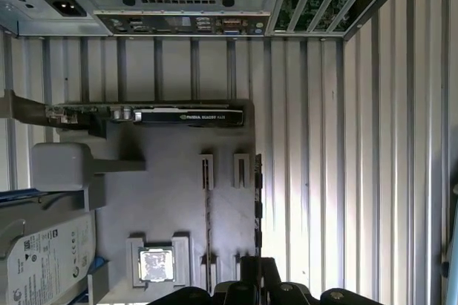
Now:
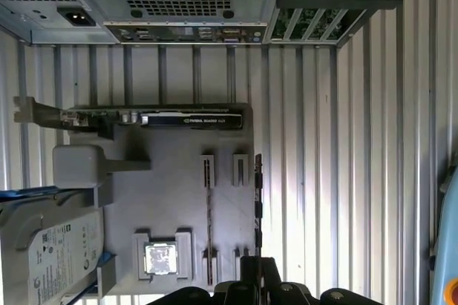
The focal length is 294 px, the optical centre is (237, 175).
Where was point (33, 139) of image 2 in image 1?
[20, 137]
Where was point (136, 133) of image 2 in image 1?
[130, 131]
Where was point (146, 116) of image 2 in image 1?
[140, 112]
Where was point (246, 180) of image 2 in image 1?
[247, 181]
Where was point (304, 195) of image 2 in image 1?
[309, 197]
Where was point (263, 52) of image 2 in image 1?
[265, 45]
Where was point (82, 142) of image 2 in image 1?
[72, 140]
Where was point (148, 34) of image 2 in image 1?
[143, 25]
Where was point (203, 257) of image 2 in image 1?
[202, 263]
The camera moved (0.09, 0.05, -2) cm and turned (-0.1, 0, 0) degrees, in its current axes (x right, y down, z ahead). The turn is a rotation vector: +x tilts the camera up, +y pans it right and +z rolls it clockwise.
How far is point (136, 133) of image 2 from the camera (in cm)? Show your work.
Same point in image 1: (130, 131)
Lens distortion: small
Without the rotation = (130, 131) rotated by (0.1, 0, 0) degrees = (130, 130)
Parallax in x = 130 - 136 = -6 px, too small to triangulate
Estimated depth ~ 32.8 cm
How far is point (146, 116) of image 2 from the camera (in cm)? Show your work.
Same point in image 1: (140, 112)
Lens distortion: small
Without the rotation = (140, 112) rotated by (0.1, 0, 0) degrees = (140, 111)
Parallax in x = 140 - 146 = -6 px, too small to triangulate
Estimated depth ~ 25.7 cm
